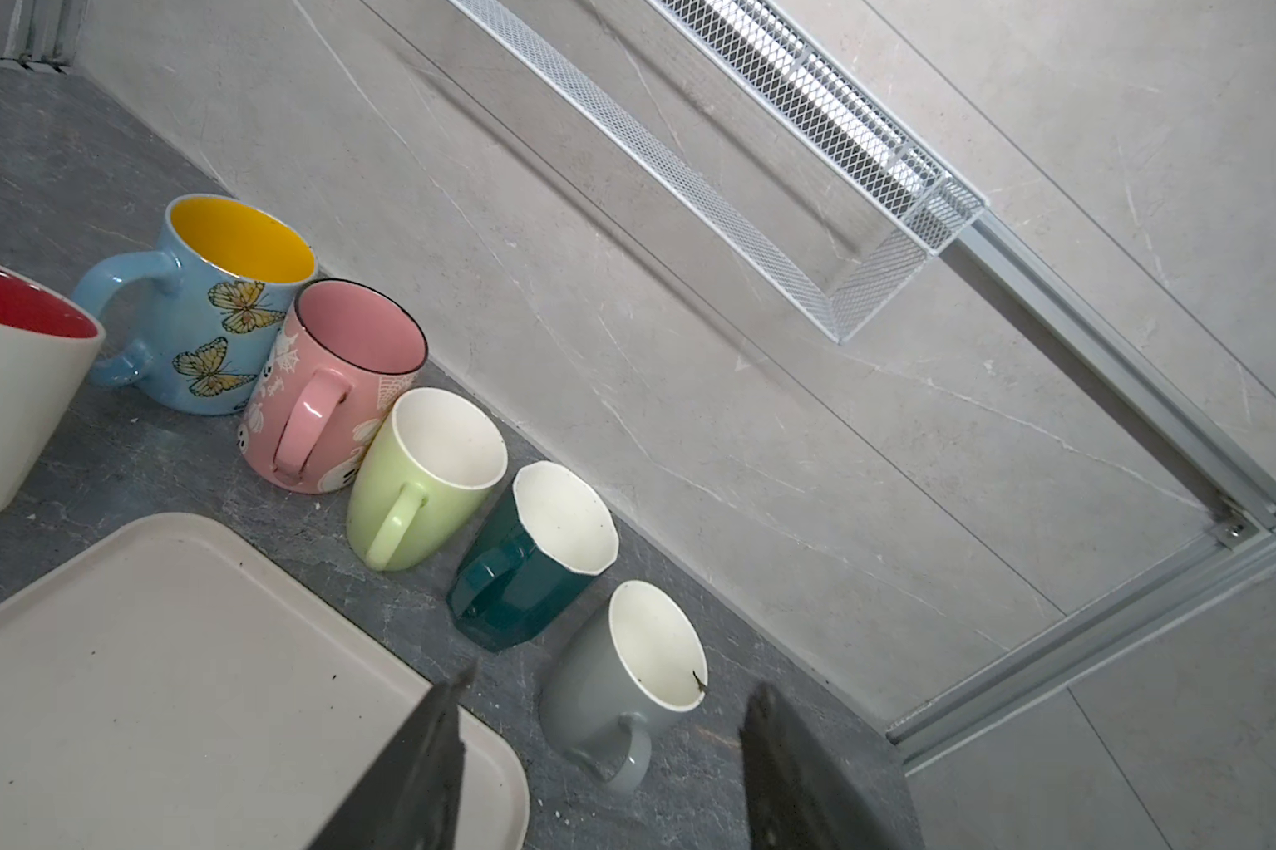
(1) For a two-finger grasp, how wide is the white mug seen at column 628, row 679, in m? Digits only.
Solution: 0.078
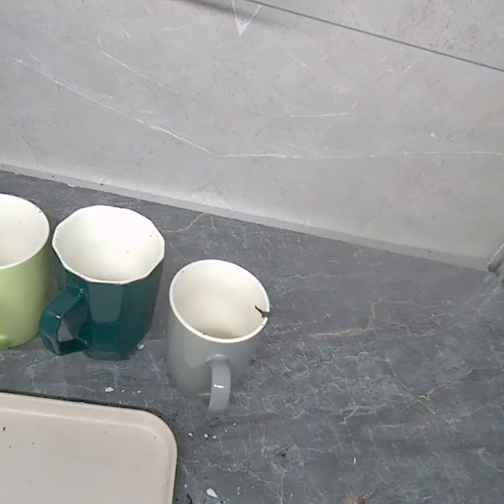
(2) For a two-finger grasp, how wide is the mug seen at column 105, row 241, in m? Digits only.
Solution: 0.070
